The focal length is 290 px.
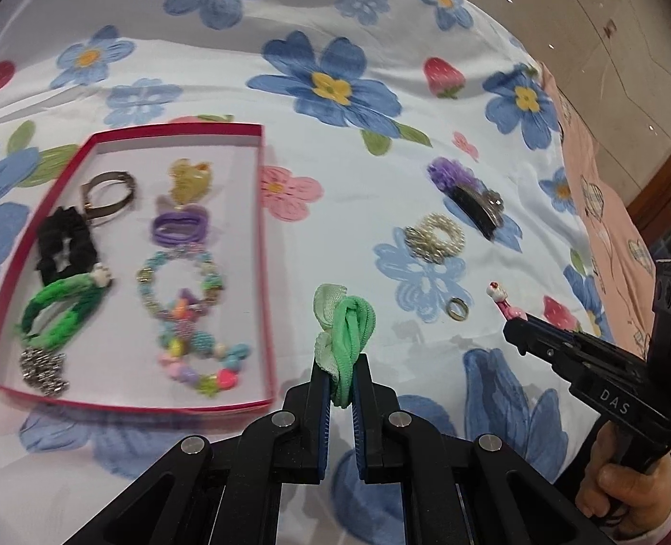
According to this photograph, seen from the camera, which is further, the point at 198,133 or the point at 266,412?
the point at 198,133

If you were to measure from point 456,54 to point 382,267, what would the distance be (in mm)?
608

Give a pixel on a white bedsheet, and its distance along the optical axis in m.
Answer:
(352, 174), 0.325 m

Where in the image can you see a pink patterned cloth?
(606, 222)

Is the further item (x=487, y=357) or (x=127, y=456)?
(x=487, y=357)

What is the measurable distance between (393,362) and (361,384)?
0.112m

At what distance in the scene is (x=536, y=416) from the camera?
0.196 metres

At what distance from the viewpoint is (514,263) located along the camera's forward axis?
1.141 ft

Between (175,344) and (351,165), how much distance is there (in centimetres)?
27.4

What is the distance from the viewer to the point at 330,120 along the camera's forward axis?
1.240 ft

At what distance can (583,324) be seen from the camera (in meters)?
0.342

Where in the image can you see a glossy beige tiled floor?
(615, 45)

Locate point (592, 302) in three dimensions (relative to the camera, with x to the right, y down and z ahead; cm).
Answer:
(56.8, 5.6, 46.4)

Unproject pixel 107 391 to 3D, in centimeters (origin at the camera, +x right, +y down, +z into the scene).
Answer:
(-13.8, 6.9, 12.7)

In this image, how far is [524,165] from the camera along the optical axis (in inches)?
22.88

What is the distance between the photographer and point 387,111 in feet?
1.606

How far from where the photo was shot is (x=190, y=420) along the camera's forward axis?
0.438 feet

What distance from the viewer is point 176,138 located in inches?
10.69

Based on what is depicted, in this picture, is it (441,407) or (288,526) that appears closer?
(288,526)

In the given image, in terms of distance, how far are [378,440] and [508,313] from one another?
16.5cm
